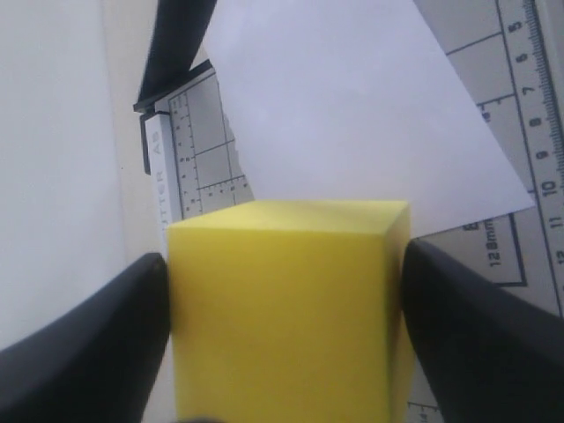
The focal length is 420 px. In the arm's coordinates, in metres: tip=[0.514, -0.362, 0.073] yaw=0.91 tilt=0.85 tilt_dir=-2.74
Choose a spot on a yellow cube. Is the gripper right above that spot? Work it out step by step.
Yellow cube: at (288, 328)
Spot straight below the gripper: (275, 291)
Error right in the image ≈ 0.016 m
Error up in the image ≈ -0.004 m
Image right, in the arm's axes = (cos(yaw), sin(yaw)) = (cos(0.91), sin(0.91)) = (0.614, 0.790)
Image up, in the arm's axes = (-sin(yaw), cos(yaw)) = (-0.790, 0.614)
Move = error right · image right + error up · image up = 0.016 · (0.614, 0.790) + (-0.004) · (-0.790, 0.614) = (0.013, 0.010) m
New position = tip + move = (0.514, -0.362) + (0.013, 0.010) = (0.527, -0.352) m
Distance to move = √(0.013² + 0.010²) = 0.016 m
Lined up (within 0.02 m)? 0.016 < 0.02, so yes
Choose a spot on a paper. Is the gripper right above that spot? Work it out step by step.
Paper: at (347, 105)
Spot straight below the gripper: (275, 291)
Error right in the image ≈ -0.017 m (measured in the arm's xy plane; from this camera angle, the point appears right of the landing spot)
Error up in the image ≈ 0.067 m
Image right, in the arm's axes = (cos(yaw), sin(yaw)) = (cos(0.91), sin(0.91)) = (0.614, 0.790)
Image up, in the arm's axes = (-sin(yaw), cos(yaw)) = (-0.790, 0.614)
Move = error right · image right + error up · image up = -0.017 · (0.614, 0.790) + 0.067 · (-0.790, 0.614) = (-0.063, 0.028) m
New position = tip + move = (0.514, -0.362) + (-0.063, 0.028) = (0.451, -0.334) m
Distance to move = √((-0.063)² + 0.028²) = 0.069 m
Lined up (within 0.02 m)? 0.069 ≥ 0.02, so no
